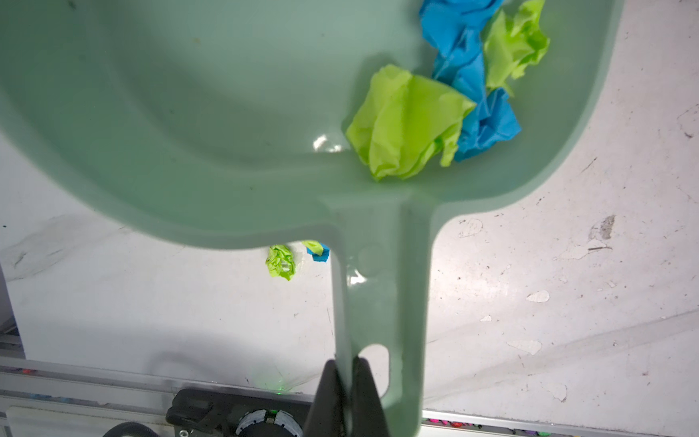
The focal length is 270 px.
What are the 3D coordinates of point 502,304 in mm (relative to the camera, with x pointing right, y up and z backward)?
(131, -70, -233)

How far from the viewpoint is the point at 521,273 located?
0.737ft

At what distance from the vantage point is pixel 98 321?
254 millimetres

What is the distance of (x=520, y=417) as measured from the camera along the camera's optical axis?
261 millimetres

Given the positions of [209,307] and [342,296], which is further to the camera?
[209,307]

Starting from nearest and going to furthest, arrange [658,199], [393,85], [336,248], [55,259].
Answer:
[336,248], [393,85], [658,199], [55,259]

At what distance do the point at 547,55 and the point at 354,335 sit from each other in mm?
101

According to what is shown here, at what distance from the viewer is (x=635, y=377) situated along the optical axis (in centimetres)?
24.6

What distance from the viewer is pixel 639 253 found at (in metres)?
0.217

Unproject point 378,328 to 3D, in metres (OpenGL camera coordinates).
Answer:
(0.009, -0.031, -0.081)

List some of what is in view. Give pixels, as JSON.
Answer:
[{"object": "green dustpan", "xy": [178, 111]}]

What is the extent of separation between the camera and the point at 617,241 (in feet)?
0.706

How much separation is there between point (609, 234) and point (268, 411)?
31.6cm

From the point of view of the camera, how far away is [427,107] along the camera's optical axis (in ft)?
0.288

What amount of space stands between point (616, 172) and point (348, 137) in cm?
22.5

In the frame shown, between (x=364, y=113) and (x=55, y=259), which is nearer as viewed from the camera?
(x=364, y=113)

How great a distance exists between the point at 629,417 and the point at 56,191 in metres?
0.549

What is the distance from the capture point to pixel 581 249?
0.218 m
